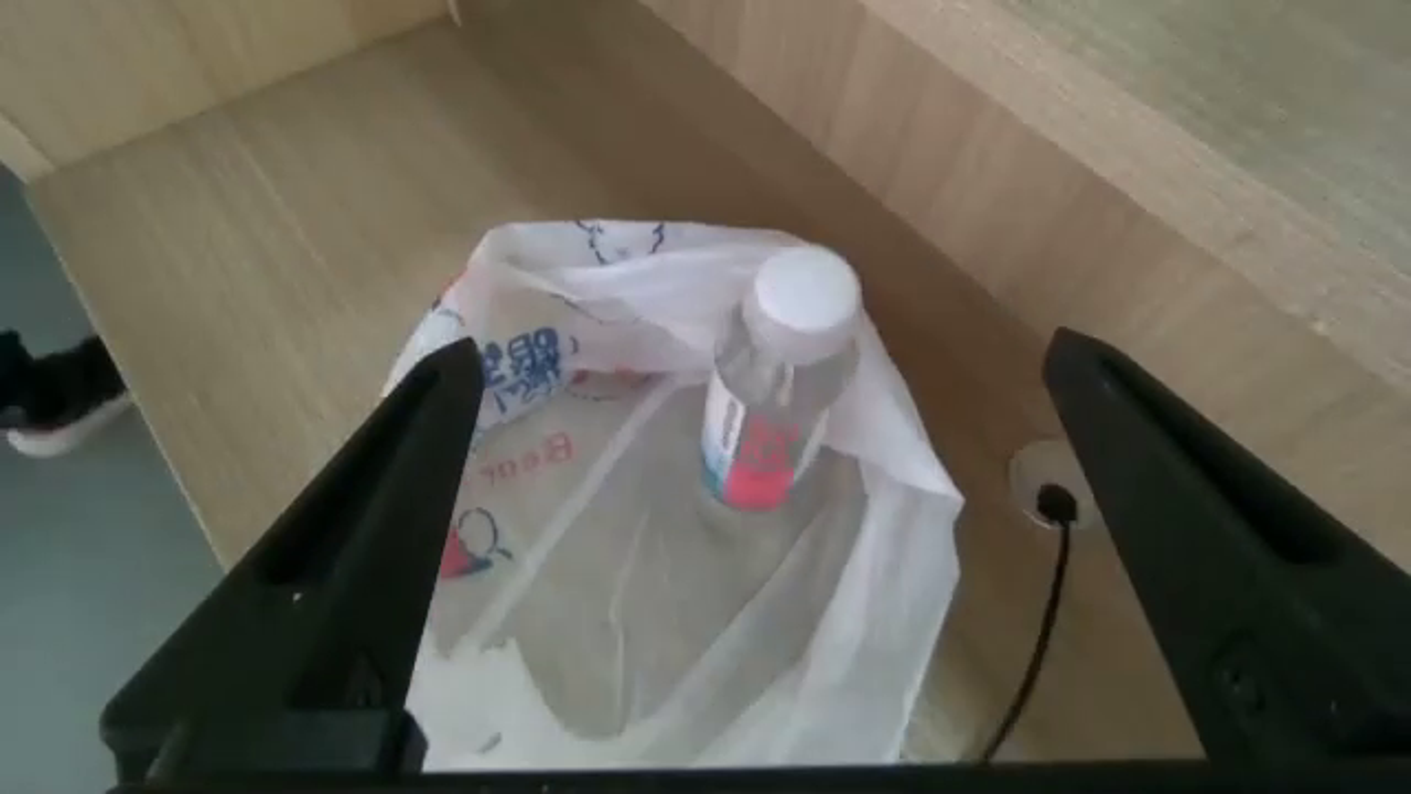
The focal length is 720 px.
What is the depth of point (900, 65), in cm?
41.0
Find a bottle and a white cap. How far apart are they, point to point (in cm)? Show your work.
Bottle: at (785, 351), depth ≈ 28.2 cm
White cap: at (805, 296), depth ≈ 27.3 cm
Gap across the image ≈ 2.1 cm
Depth gap = 28.2 − 27.3 = 0.9 cm
Total distance = √(gap across the image² + depth gap²) = √(2.1² + 0.9²) = 2.3 cm
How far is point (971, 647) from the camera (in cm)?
38.5
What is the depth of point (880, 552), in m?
0.318
